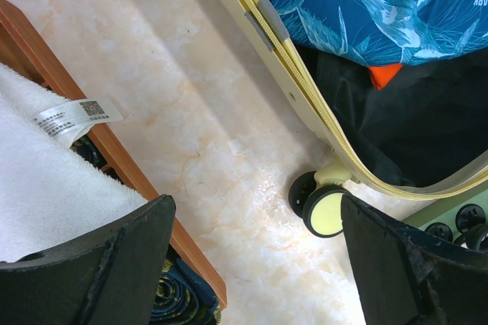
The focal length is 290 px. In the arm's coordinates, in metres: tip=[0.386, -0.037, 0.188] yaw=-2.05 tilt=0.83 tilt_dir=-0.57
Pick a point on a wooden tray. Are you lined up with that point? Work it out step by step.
Wooden tray: at (1, 32)
Going straight down, the gripper lands at: (240, 173)
Gap right in the picture ≈ -0.214 m
Gap up in the picture ≈ 0.131 m
Picture right, in the arm's axes = (cos(yaw), sin(yaw)) = (cos(-2.05), sin(-2.05)) = (-0.461, -0.887)
Picture up, in the arm's axes = (-sin(yaw), cos(yaw)) = (0.887, -0.461)
Move = gap right × picture right + gap up × picture up = -0.214 × (-0.461, -0.887) + 0.131 × (0.887, -0.461) = (0.215, 0.129) m
Target = tip + move = (0.386, -0.037) + (0.215, 0.129) = (0.601, 0.092) m
Length of the move = √(0.215² + 0.129²) = 0.251 m
Lined up (within 0.02 m)? 0.251 ≥ 0.02, so no
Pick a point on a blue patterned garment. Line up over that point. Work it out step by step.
Blue patterned garment: at (379, 33)
Going straight down, the gripper lands at: (240, 173)
Gap right in the picture ≈ 0.117 m
Gap up in the picture ≈ 0.127 m
Picture right, in the arm's axes = (cos(yaw), sin(yaw)) = (cos(-2.05), sin(-2.05)) = (-0.461, -0.887)
Picture up, in the arm's axes = (-sin(yaw), cos(yaw)) = (0.887, -0.461)
Move = gap right × picture right + gap up × picture up = 0.117 × (-0.461, -0.887) + 0.127 × (0.887, -0.461) = (0.059, -0.162) m
Target = tip + move = (0.386, -0.037) + (0.059, -0.162) = (0.445, -0.199) m
Length of the move = √(0.059² + (-0.162)²) = 0.172 m
Lined up to begin with (within 0.02 m)? 0.172 ≥ 0.02, so no
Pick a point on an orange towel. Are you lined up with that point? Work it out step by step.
Orange towel: at (381, 74)
Going straight down, the gripper lands at: (240, 173)
Gap right in the picture ≈ 0.140 m
Gap up in the picture ≈ 0.102 m
Picture right, in the arm's axes = (cos(yaw), sin(yaw)) = (cos(-2.05), sin(-2.05)) = (-0.461, -0.887)
Picture up, in the arm's axes = (-sin(yaw), cos(yaw)) = (0.887, -0.461)
Move = gap right × picture right + gap up × picture up = 0.140 × (-0.461, -0.887) + 0.102 × (0.887, -0.461) = (0.026, -0.171) m
Target = tip + move = (0.386, -0.037) + (0.026, -0.171) = (0.412, -0.208) m
Length of the move = √(0.026² + (-0.171)²) = 0.173 m
Lined up (within 0.02 m)? 0.173 ≥ 0.02, so no
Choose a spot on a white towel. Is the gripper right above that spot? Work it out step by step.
White towel: at (43, 198)
Going straight down, the gripper lands at: (240, 173)
Gap right in the picture ≈ -0.141 m
Gap up in the picture ≈ -0.007 m
Picture right, in the arm's axes = (cos(yaw), sin(yaw)) = (cos(-2.05), sin(-2.05)) = (-0.461, -0.887)
Picture up, in the arm's axes = (-sin(yaw), cos(yaw)) = (0.887, -0.461)
Move = gap right × picture right + gap up × picture up = -0.141 × (-0.461, -0.887) + (-0.007) × (0.887, -0.461) = (0.059, 0.128) m
Target = tip + move = (0.386, -0.037) + (0.059, 0.128) = (0.445, 0.091) m
Length of the move = √(0.059² + 0.128²) = 0.141 m
Lined up (within 0.02 m)? 0.141 ≥ 0.02, so no
